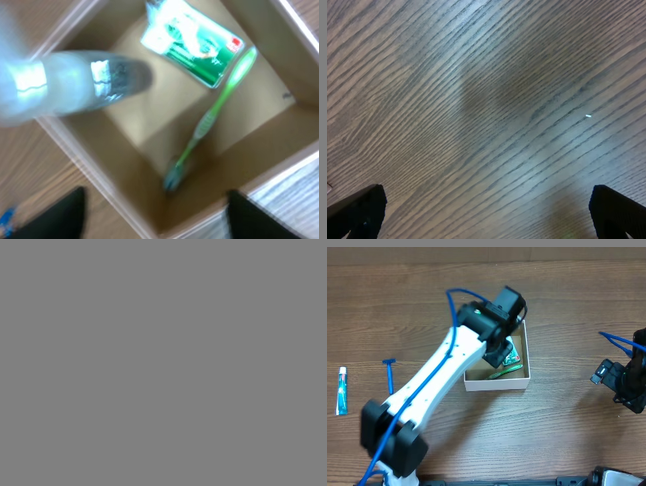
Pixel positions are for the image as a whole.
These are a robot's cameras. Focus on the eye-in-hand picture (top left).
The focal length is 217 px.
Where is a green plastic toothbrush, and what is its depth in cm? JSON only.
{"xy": [207, 123], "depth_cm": 24.4}
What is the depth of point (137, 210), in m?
0.190
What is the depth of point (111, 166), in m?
0.201
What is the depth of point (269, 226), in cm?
6.2
